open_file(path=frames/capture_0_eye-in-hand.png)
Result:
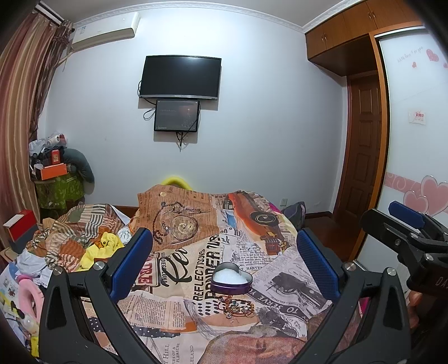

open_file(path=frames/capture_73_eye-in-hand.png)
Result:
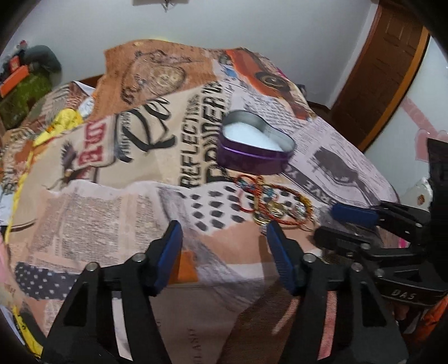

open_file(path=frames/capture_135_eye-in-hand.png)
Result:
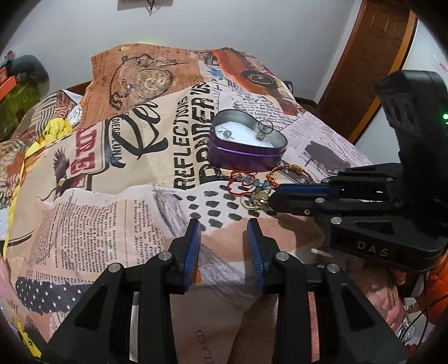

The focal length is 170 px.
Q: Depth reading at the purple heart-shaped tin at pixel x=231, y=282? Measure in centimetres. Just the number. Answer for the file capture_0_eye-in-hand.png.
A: 35.7
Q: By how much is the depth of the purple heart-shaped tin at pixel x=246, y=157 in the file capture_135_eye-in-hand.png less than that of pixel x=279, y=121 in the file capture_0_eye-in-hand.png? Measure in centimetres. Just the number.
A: 149.5
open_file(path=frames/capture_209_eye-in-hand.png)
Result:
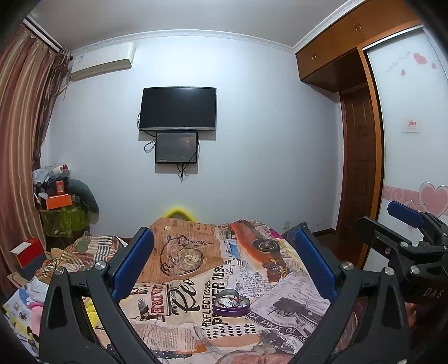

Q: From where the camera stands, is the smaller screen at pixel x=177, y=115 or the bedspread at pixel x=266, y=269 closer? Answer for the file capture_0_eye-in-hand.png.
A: bedspread
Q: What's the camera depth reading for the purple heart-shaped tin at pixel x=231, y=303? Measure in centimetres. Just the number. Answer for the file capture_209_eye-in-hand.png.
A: 38.5
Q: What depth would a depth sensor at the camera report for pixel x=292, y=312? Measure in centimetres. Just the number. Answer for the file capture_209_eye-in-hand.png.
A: 33.1
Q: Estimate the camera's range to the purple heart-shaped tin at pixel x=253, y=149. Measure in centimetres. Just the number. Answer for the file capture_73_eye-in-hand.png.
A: 16.9
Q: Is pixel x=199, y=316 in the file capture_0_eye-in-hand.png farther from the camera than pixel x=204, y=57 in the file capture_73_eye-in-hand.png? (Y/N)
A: N
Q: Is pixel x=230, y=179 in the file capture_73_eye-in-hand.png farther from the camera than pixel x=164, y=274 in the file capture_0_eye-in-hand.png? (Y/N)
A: N
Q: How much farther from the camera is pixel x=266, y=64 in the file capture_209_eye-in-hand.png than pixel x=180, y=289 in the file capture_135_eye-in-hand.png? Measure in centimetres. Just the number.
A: 159.1
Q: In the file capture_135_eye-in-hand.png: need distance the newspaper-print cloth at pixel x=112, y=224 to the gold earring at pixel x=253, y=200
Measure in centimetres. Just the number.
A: 13.3
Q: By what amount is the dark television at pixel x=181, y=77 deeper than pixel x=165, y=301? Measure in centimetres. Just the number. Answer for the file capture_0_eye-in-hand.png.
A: 103.1
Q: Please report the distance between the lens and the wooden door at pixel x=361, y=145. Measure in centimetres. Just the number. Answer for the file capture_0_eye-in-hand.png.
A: 155.3
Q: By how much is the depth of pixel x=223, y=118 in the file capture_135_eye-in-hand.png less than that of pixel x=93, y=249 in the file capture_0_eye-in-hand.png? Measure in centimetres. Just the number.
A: 25.4
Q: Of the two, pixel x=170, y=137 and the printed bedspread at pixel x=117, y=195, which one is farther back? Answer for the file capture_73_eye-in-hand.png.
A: pixel x=170, y=137
